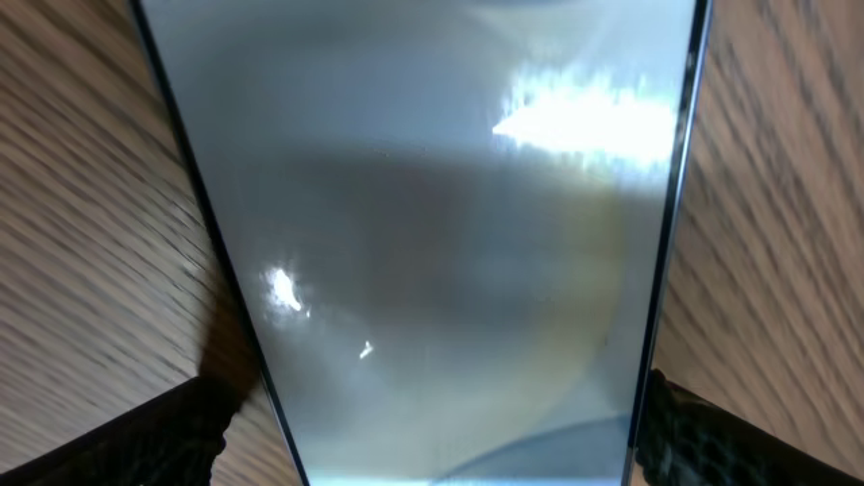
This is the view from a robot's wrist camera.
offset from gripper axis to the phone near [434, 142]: 0.0 in to the right, then 2.2 in up
